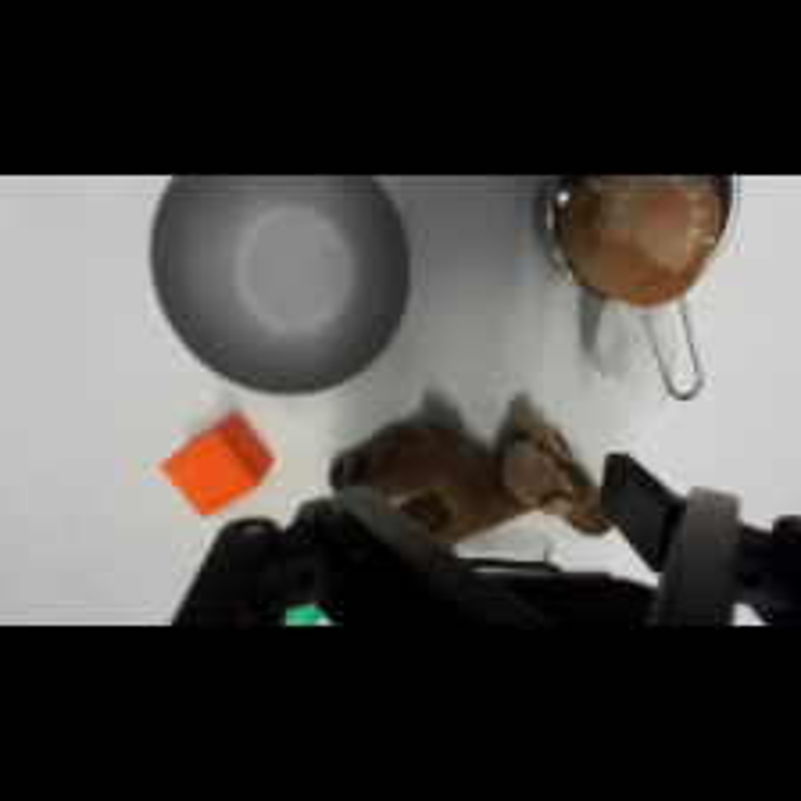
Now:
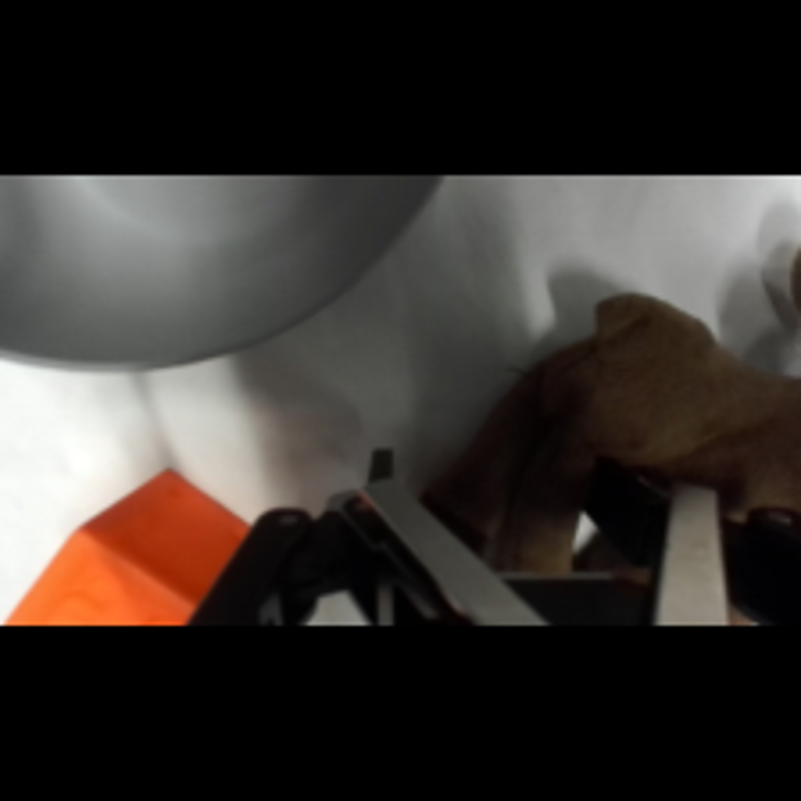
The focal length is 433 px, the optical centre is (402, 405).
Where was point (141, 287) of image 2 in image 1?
[257, 347]
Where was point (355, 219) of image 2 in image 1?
[343, 353]
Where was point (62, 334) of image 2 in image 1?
[233, 367]
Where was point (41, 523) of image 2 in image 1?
[177, 416]
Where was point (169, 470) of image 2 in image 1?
[238, 412]
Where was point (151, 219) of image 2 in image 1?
[266, 316]
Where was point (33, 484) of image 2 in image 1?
[180, 399]
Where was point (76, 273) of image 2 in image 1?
[236, 336]
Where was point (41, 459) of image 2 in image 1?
[187, 390]
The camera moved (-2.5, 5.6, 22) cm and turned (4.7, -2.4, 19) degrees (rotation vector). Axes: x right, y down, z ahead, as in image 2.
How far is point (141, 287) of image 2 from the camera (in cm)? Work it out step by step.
Match in image 1: (257, 347)
Lens distortion: small
With the camera's turn undone = (257, 347) rotated by (-4.7, 2.4, -19) degrees = (272, 429)
Parallax in y = 429 - 287 = 142 px
Pixels from centre = 429 - 405 = 24 px
Depth = (focal length * move down - pixels from centre * move ahead) / parallax = (433 * 5.6 - 24 * 22) / 142 = (2424.8 - 528) / 142 = 1896.8 / 142 = 13.4 cm
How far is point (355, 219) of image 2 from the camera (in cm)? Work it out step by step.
Match in image 1: (343, 353)
Lens distortion: small
With the camera's turn undone = (343, 353) rotated by (-4.7, 2.4, -19) degrees = (354, 407)
Parallax in y = 407 - 219 = 188 px
Pixels from centre = 407 - 405 = 2 px
Depth = (focal length * move down - pixels from centre * move ahead) / parallax = (433 * 5.6 - 2 * 22) / 188 = (2424.8 - 44) / 188 = 2380.8 / 188 = 12.7 cm
